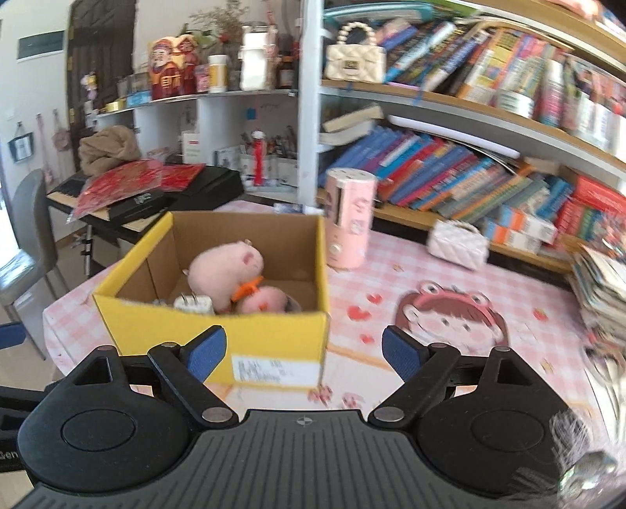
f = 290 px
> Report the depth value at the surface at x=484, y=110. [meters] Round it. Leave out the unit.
0.44
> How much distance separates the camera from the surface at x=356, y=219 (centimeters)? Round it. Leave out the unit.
46
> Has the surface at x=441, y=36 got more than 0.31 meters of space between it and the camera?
yes
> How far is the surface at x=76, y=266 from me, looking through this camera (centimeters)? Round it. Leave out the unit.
172
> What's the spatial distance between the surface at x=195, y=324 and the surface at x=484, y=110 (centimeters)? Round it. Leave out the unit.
61
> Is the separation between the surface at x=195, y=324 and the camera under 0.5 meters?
yes
